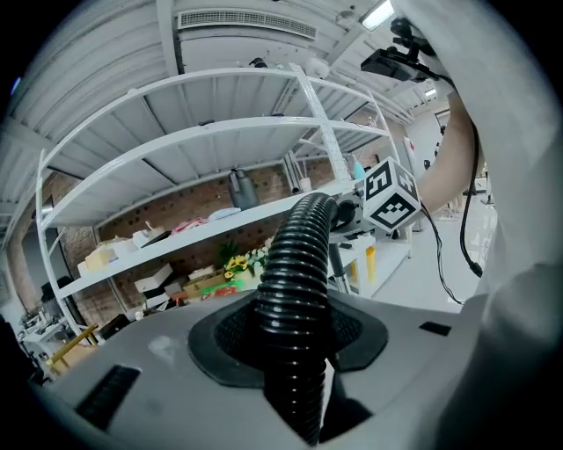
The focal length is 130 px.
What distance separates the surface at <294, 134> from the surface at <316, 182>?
Around 30.1 inches
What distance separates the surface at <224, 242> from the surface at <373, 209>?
Around 45.5 inches
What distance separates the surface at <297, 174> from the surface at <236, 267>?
Around 40.1 inches
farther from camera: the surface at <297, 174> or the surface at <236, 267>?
The surface at <297, 174>
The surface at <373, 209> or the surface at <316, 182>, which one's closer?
The surface at <373, 209>
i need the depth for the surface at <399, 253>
Around 46.4 inches
